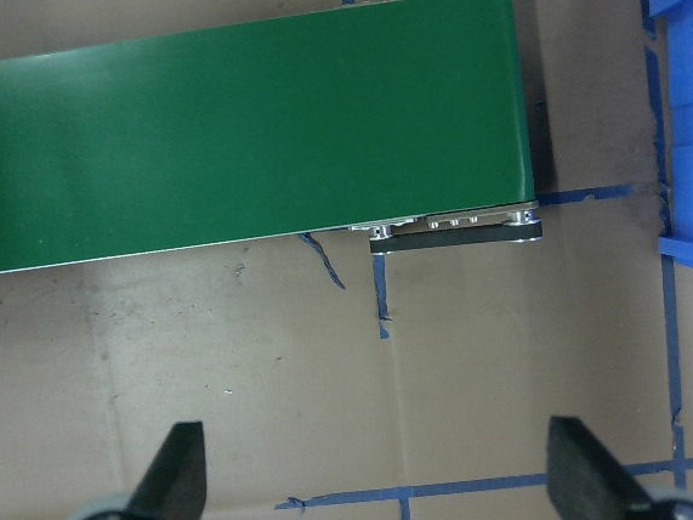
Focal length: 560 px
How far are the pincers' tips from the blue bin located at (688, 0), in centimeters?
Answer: About 41.8 centimeters
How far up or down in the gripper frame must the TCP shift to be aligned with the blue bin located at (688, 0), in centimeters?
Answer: Up: 19.5 centimeters
